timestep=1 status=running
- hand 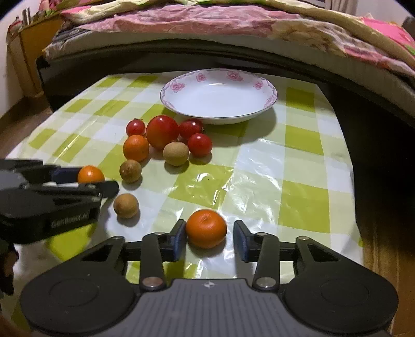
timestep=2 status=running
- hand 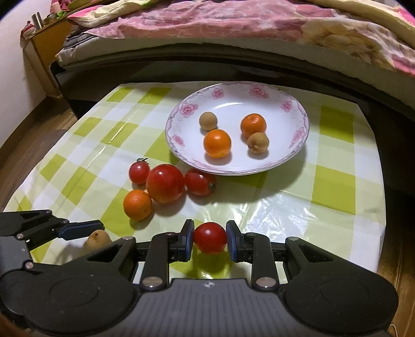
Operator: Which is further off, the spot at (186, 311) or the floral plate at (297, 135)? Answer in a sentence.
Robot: Ranking the spot at (186, 311) and the floral plate at (297, 135) by depth, the farther comes out as the floral plate at (297, 135).
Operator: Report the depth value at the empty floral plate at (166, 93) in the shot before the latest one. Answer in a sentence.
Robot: The depth of the empty floral plate at (166, 93) in the shot before the latest one is 27.8 centimeters.
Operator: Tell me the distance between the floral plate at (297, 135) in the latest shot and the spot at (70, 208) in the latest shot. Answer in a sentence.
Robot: The segment joining the floral plate at (297, 135) in the latest shot and the spot at (70, 208) in the latest shot has a length of 31.9 centimeters.
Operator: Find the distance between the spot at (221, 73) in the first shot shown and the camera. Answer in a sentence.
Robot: In camera coordinates, the spot at (221, 73) in the first shot shown has a depth of 32.8 centimeters.
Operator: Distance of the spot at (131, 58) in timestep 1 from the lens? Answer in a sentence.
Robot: The spot at (131, 58) in timestep 1 appears at a camera distance of 39.5 centimeters.
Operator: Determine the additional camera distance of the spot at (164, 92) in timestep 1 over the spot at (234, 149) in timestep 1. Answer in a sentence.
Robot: The extra depth of the spot at (164, 92) in timestep 1 over the spot at (234, 149) in timestep 1 is 4.4 centimeters.
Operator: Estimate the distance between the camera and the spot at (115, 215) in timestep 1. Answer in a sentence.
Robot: Relative to the camera, the spot at (115, 215) in timestep 1 sits at a depth of 17.7 centimeters.
